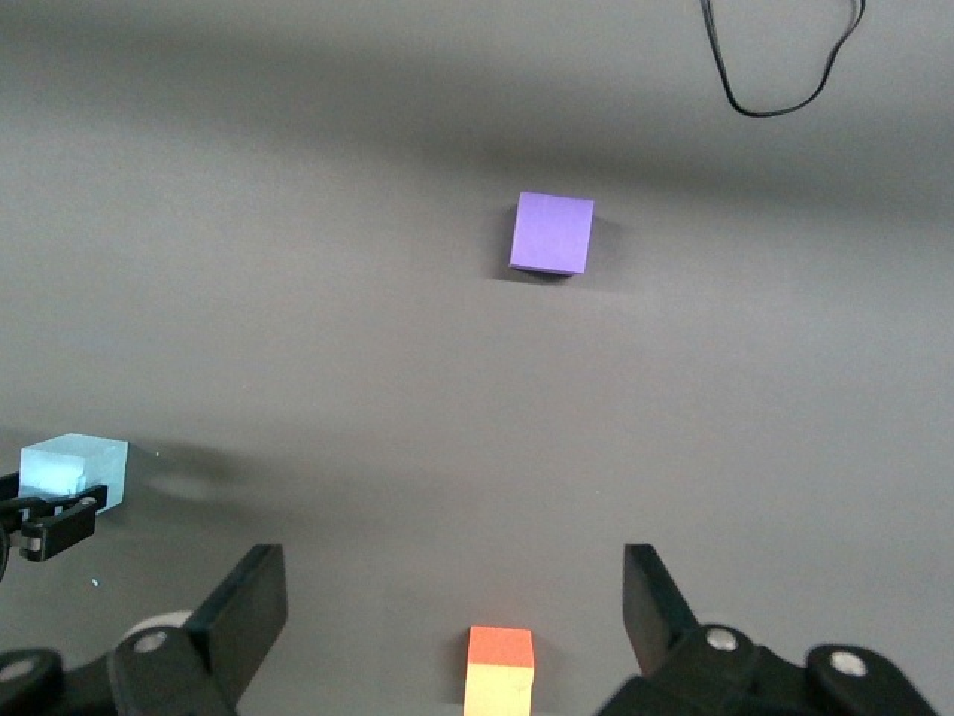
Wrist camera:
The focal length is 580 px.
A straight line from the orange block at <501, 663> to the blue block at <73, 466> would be 42 centimeters long.
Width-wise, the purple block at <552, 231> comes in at 6 centimeters.
